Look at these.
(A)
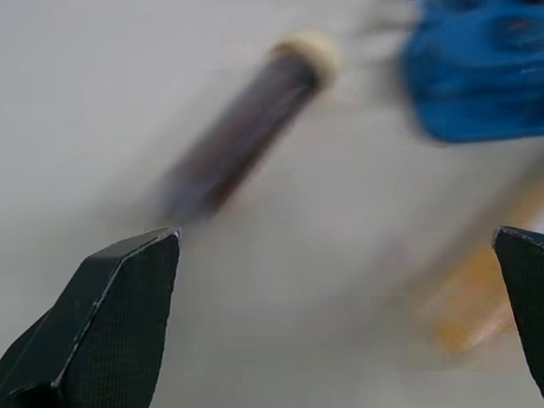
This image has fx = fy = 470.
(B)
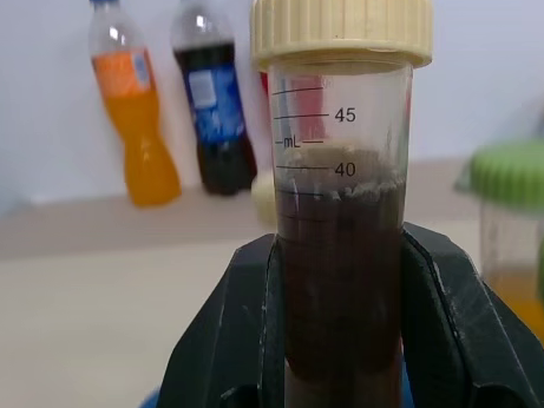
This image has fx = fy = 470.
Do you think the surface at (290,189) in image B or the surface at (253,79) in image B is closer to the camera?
The surface at (290,189) in image B.
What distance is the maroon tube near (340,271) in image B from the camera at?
Around 8.2 cm.
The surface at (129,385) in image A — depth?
Around 7.4 cm.
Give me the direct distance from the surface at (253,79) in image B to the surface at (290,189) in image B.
Around 48.1 cm.
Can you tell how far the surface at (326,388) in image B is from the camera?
Around 8.8 cm.
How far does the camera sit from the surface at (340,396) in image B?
Around 8.8 cm.
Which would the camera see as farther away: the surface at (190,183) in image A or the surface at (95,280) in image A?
The surface at (190,183) in image A.
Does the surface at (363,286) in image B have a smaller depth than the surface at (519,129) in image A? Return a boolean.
True
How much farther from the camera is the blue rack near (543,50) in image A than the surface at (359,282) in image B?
10.1 cm.
